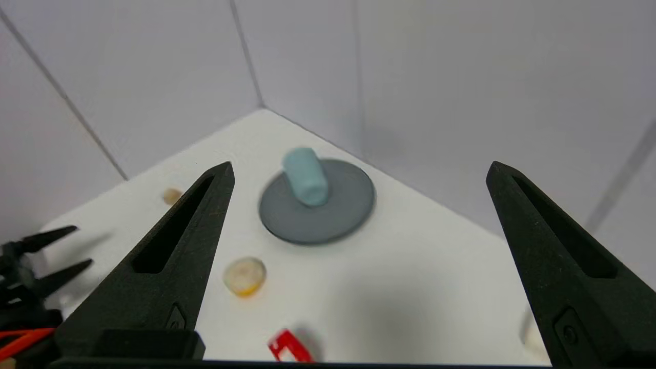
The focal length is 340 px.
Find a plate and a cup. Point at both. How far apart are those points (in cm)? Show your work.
Plate: pixel (348, 205), depth ≈ 66.5 cm
Cup: pixel (306, 176), depth ≈ 63.4 cm
Difference across the image ≈ 9.9 cm
Depth difference = 66.5 - 63.4 = 3.1 cm
Total distance = √(difference across the image² + depth difference²) = √(9.9² + 3.1²) = 10.4 cm
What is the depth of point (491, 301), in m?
0.506
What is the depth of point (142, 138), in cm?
75.7
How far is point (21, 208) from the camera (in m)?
0.639
